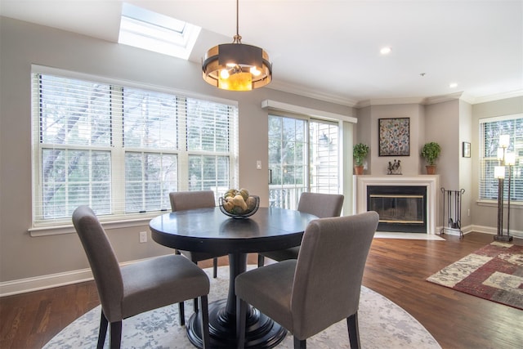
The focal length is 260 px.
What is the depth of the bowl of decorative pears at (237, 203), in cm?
174.4
